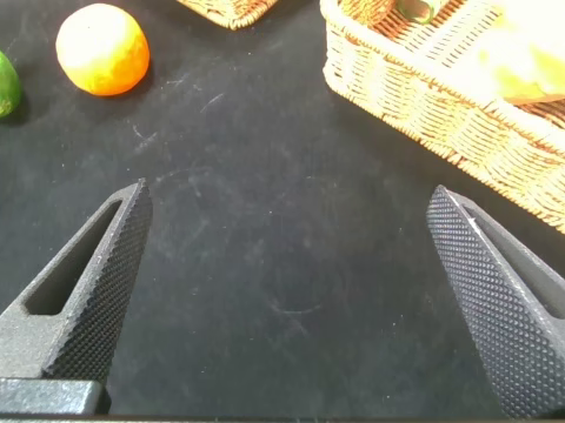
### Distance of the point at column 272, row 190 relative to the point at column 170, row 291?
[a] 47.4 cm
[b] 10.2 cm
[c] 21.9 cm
b

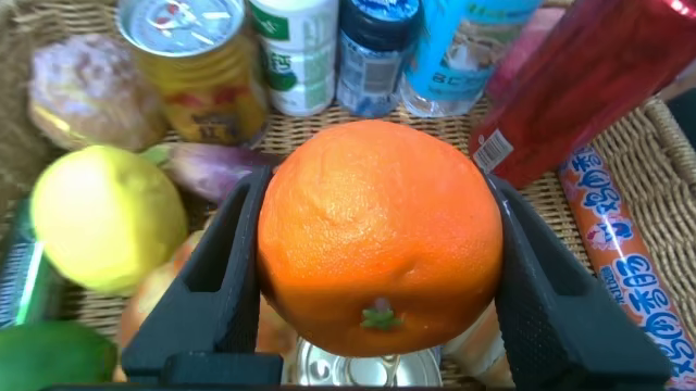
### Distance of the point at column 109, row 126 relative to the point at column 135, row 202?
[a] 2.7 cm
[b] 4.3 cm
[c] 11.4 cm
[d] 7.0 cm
d

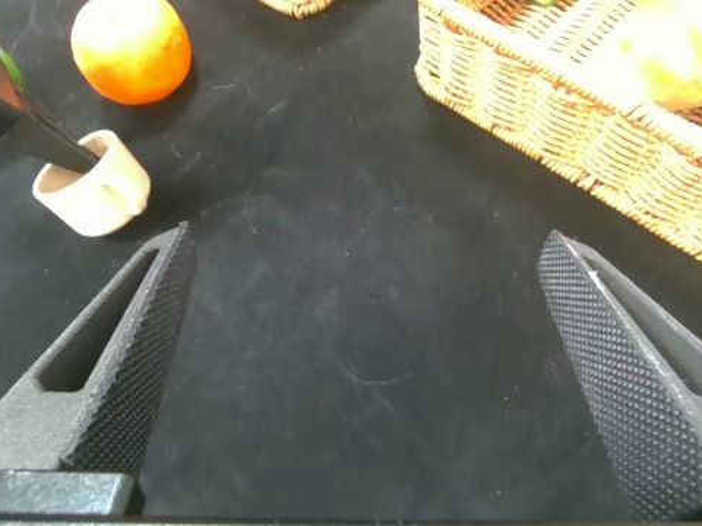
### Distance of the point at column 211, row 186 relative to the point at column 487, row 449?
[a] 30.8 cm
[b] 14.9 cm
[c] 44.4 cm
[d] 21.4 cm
d

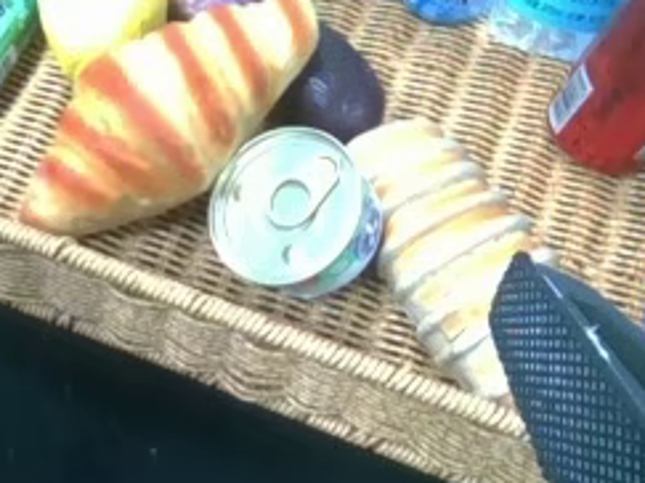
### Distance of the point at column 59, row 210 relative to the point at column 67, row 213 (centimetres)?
0.4 cm

